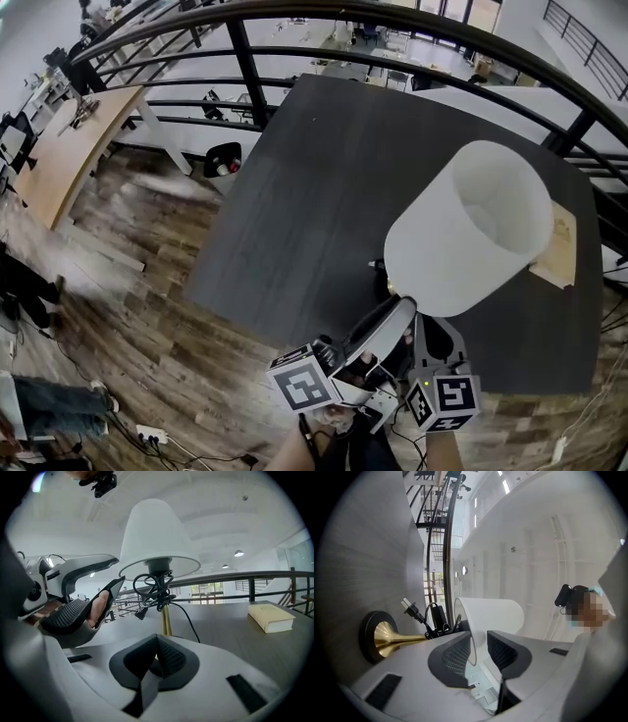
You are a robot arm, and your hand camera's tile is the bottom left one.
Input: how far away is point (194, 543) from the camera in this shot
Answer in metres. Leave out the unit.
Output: 3.53
